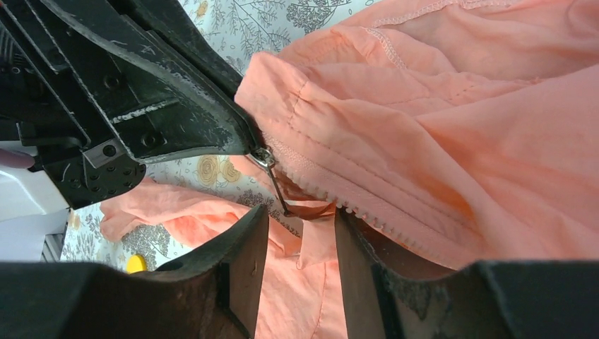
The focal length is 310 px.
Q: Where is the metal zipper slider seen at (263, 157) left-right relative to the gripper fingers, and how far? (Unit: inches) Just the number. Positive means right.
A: -0.6
